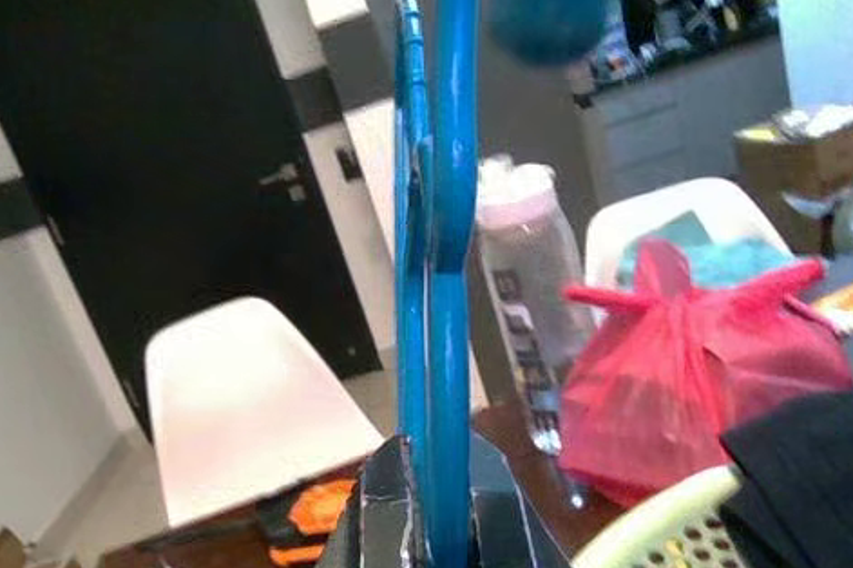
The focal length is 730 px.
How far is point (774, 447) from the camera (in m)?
0.320
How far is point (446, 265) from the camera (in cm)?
8.0
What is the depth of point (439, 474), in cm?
7.9
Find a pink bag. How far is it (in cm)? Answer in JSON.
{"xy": [685, 362], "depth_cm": 47.4}
